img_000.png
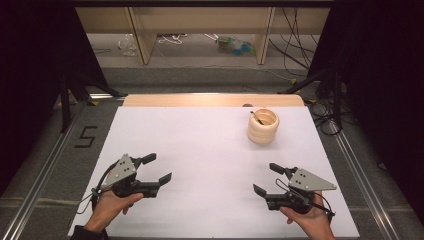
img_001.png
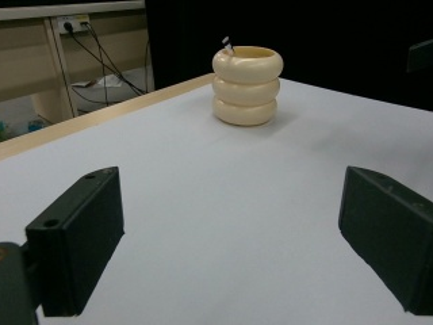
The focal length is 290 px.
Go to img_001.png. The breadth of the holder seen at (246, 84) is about 96mm.
